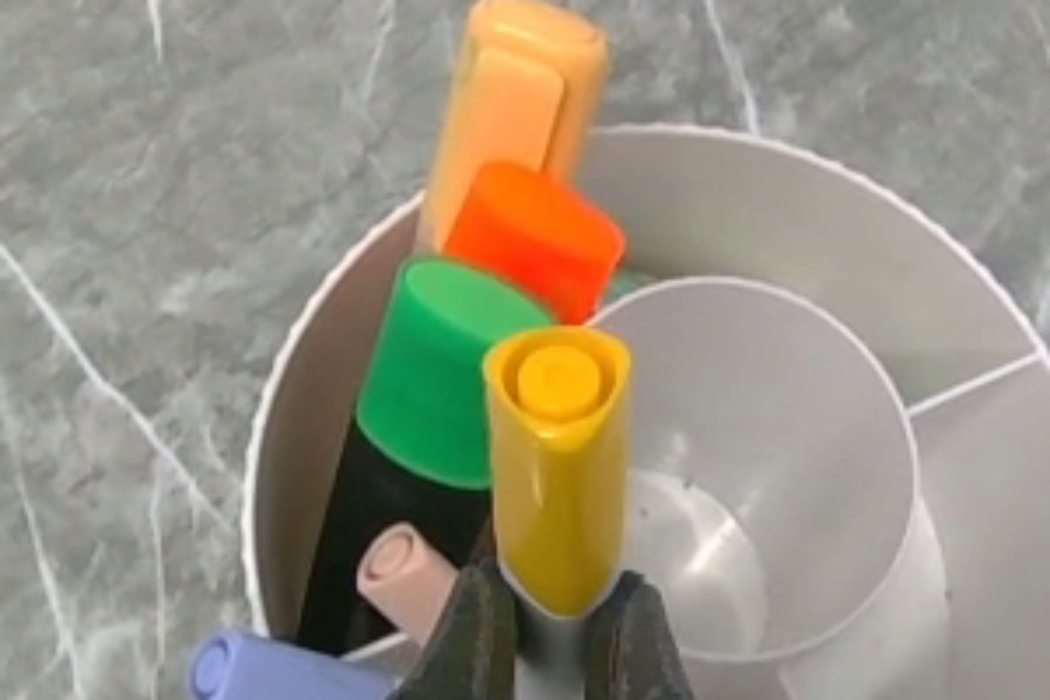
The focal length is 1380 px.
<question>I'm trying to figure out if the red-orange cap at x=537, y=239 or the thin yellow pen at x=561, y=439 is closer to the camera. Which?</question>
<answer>the thin yellow pen</answer>
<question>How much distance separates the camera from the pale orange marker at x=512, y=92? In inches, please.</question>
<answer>approx. 8.3 in</answer>
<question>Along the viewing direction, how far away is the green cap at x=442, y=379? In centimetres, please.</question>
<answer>approx. 20.5 cm</answer>
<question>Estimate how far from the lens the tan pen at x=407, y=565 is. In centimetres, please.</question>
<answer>approx. 20.3 cm</answer>
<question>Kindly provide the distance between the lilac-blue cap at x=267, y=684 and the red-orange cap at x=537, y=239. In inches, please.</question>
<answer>approx. 3.0 in</answer>
